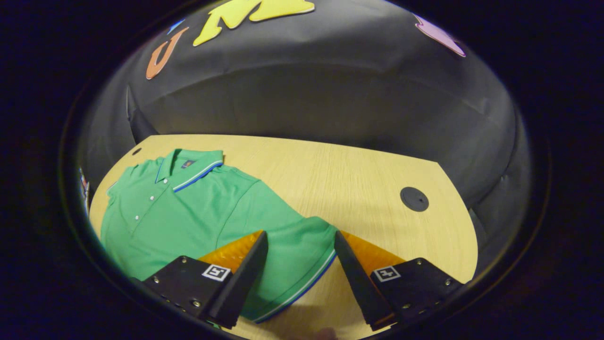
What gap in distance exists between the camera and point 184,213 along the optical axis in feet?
0.49

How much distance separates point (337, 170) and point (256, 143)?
0.18 m

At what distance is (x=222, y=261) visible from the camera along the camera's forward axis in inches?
3.06

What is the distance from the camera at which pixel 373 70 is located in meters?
0.18

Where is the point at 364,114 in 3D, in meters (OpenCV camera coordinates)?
(0.120, -0.132, 0.256)

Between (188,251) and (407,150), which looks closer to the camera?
(188,251)

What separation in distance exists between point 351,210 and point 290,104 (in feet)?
0.81

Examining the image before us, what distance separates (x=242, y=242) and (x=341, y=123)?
0.932ft

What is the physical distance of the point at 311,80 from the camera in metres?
0.23

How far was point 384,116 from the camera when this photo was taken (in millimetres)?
247

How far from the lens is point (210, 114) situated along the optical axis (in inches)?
12.56

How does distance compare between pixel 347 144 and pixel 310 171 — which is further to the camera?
pixel 347 144

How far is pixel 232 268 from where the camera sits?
0.07 meters

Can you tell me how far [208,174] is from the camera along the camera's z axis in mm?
225

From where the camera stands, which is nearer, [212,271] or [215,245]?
[212,271]

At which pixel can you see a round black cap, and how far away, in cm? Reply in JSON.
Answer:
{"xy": [414, 199], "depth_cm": 17.7}

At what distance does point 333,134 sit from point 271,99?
15.6 centimetres

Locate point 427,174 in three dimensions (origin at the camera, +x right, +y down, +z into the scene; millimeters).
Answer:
(246, 0, 222)
